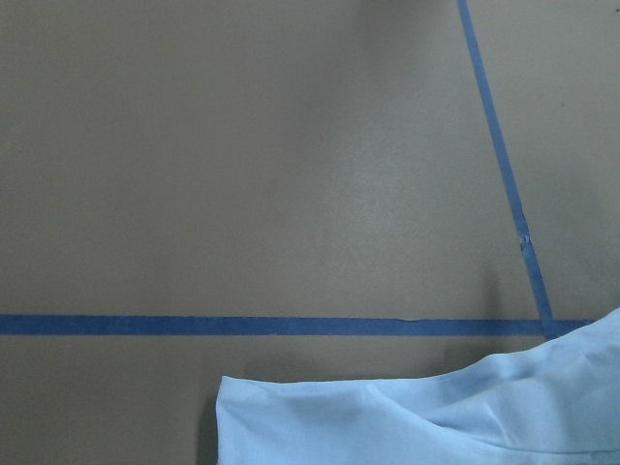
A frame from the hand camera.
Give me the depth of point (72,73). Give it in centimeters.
About 28.4 cm
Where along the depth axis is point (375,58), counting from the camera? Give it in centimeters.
About 34.9 cm
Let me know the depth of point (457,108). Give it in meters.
About 0.348 m
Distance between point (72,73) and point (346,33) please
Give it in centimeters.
About 20.0 cm
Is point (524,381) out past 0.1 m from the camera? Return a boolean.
True
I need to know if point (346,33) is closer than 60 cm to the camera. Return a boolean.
True
